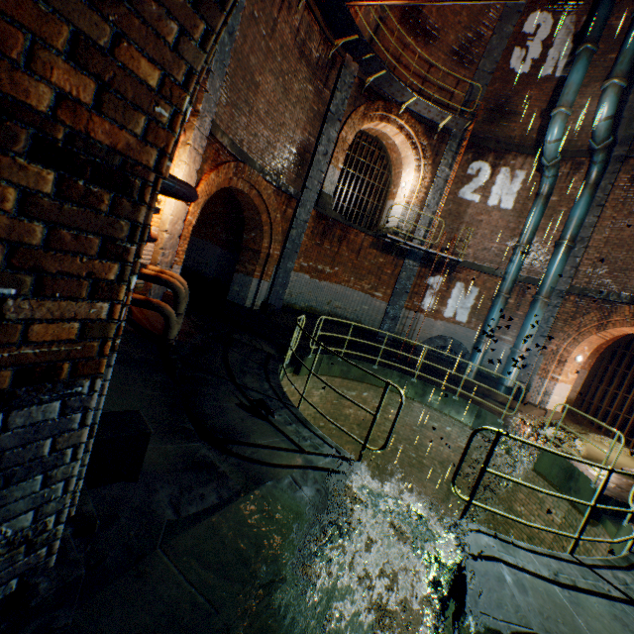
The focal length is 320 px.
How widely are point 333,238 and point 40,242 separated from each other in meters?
12.5

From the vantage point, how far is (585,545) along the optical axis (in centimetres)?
684

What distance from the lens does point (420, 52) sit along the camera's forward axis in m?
12.4

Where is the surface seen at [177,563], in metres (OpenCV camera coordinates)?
(-1.02, 1.80, 2.32)

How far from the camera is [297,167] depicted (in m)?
11.3

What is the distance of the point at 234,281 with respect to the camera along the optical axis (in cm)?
1177

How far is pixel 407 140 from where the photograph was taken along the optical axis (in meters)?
13.3

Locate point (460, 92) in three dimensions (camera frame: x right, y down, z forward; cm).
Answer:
(591, -926, 1309)

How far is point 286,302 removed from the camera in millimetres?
12875

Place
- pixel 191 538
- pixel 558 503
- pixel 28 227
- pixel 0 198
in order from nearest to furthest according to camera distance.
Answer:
pixel 0 198
pixel 28 227
pixel 191 538
pixel 558 503

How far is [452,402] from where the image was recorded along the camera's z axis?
10648mm

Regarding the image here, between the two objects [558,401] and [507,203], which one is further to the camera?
[507,203]

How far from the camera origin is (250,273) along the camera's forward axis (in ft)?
37.8

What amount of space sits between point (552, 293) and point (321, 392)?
943cm

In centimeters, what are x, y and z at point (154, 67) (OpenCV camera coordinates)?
(-61, -94, 120)

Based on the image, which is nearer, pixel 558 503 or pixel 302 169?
pixel 558 503

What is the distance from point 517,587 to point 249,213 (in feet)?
35.9

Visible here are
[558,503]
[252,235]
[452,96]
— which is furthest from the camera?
[452,96]

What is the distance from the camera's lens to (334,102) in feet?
36.8

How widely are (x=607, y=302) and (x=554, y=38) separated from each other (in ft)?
33.0

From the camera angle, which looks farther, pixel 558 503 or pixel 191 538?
pixel 558 503

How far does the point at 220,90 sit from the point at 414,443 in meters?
12.0

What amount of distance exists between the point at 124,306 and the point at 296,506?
269 centimetres
